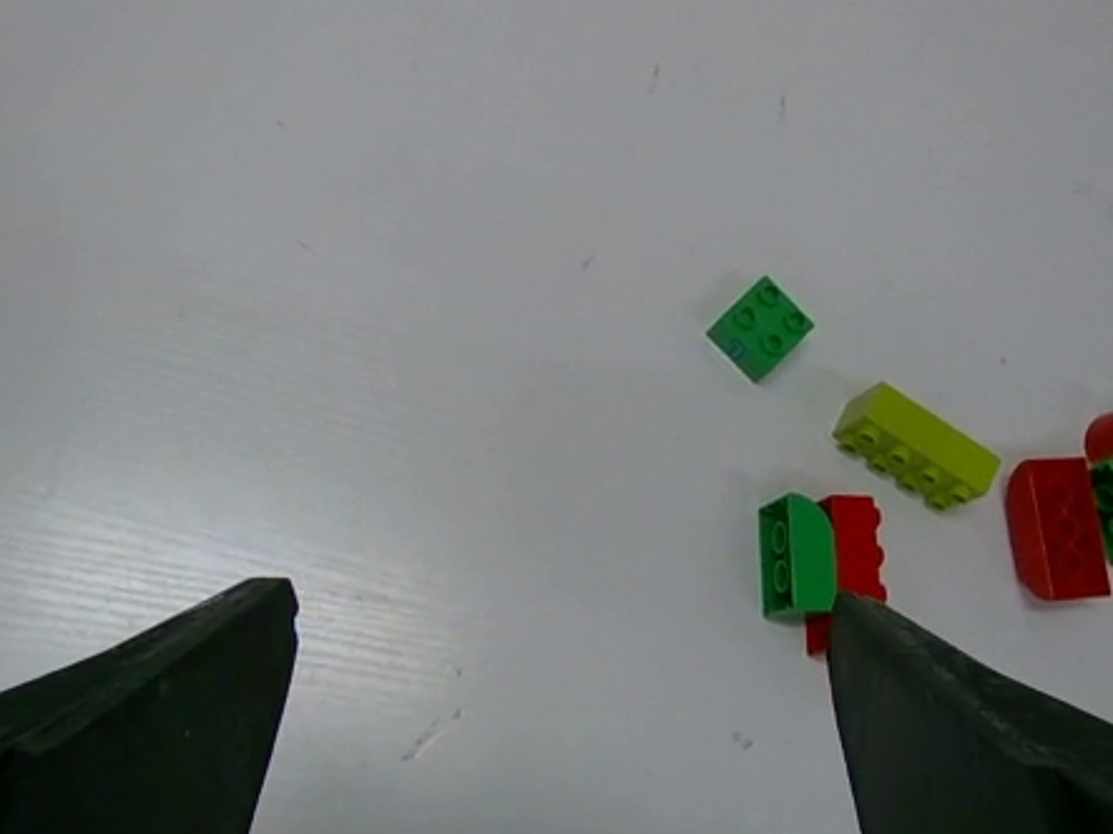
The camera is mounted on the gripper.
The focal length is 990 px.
### More than 2 centimetres wide: is that true of the small green brick near 765,325? Answer yes or no.
yes

### Please report the distance between the lens and the small green brick near 765,325. A rough figure will do. Don't use digits.
forty-two centimetres

